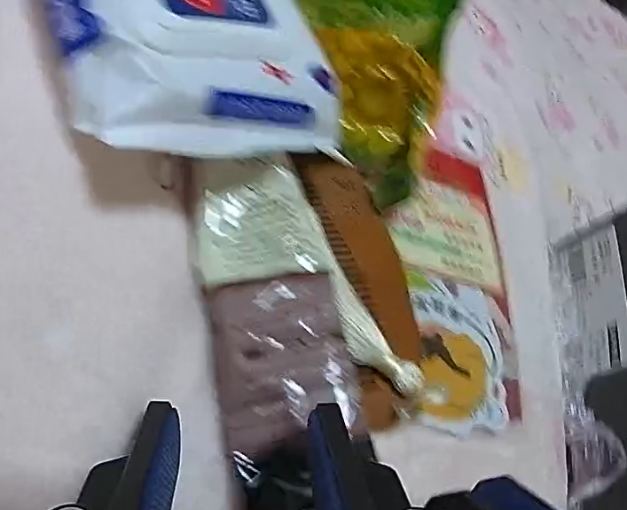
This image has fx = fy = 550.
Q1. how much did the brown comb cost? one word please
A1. unknown

Q2. Guess how far the spot near (456,270) is from the lens. In cm, please.
A2. Its depth is about 22.5 centimeters.

Q3. Estimate how far from the lens point (348,473) is. In cm, please.
A3. Its depth is about 9.3 centimeters.

Q4. What depth does the camera see point (463,329) at? In cm, please.
A4. Its depth is about 20.9 centimeters.

Q5. Is point (318,315) farther from the camera than the tassel near (367,270)?
A5. No

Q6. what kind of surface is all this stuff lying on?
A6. it's lying on a pale, pinkish surface, with a pink cartoon print showing on the right side.

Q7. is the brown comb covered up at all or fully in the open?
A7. it's partly covered, with other items lying over it.

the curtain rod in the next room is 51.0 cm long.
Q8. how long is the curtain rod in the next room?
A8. the curtain rod is 51.0 cm long.

